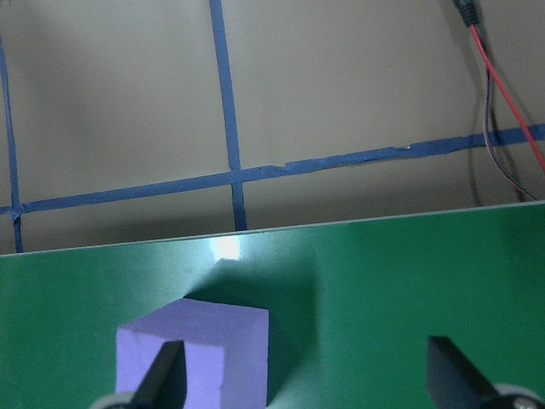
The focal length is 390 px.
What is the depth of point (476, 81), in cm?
25.4
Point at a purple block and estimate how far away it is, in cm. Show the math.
Location: (224, 336)
Edge pixels: (116, 352), (266, 355)
Size in pixels = √((266 - 116)² + (355 - 352)²) = 150 px
True size ≈ 8.0 cm
Depth = focal length × true size / size in pixels = 390 × 8.0 / 150 = 20.8 cm
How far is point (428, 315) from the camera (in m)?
0.20
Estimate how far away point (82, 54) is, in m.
0.36
